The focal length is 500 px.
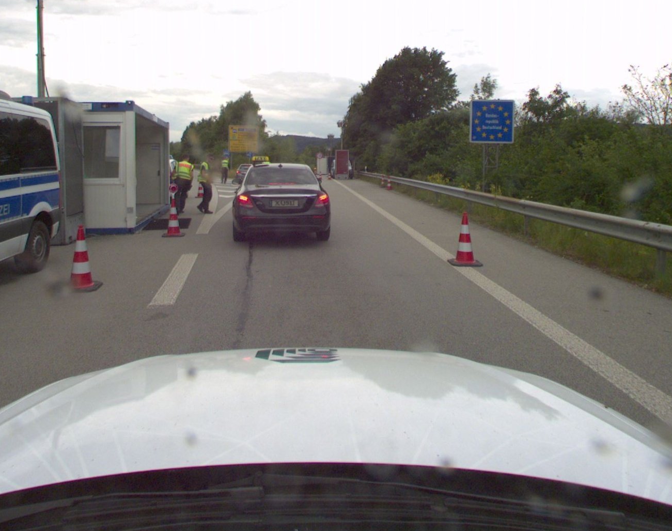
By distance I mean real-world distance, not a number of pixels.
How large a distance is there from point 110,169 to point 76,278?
10900 mm

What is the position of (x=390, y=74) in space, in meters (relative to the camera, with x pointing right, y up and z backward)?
(4.95, 16.91, -43.59)

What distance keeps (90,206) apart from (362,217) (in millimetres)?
6806

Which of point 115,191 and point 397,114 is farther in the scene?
point 397,114

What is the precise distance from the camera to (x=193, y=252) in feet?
27.1

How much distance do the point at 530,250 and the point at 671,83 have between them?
686 cm

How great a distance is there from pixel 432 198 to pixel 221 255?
1226 cm

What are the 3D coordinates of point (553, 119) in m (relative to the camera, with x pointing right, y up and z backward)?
(7.81, 5.22, -18.16)

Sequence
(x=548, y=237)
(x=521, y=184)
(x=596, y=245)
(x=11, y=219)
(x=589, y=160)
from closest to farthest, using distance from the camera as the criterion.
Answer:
(x=11, y=219) → (x=596, y=245) → (x=548, y=237) → (x=589, y=160) → (x=521, y=184)

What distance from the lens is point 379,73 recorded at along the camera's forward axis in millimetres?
44004

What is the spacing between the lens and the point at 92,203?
10.1 m

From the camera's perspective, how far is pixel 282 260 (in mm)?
7824

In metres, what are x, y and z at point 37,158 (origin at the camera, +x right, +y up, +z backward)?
(-4.29, 1.47, -6.69)

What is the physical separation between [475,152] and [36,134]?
17.7 m

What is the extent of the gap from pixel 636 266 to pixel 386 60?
4351cm

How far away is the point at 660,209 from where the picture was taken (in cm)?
960

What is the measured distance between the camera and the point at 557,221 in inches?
362

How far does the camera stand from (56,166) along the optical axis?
23.2 ft

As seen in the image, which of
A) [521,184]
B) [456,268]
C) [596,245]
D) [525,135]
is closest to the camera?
[456,268]

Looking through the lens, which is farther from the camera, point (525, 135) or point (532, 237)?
point (525, 135)

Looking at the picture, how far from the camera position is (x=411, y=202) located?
1914 cm

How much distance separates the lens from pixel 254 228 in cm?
855

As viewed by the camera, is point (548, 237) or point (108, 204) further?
point (108, 204)
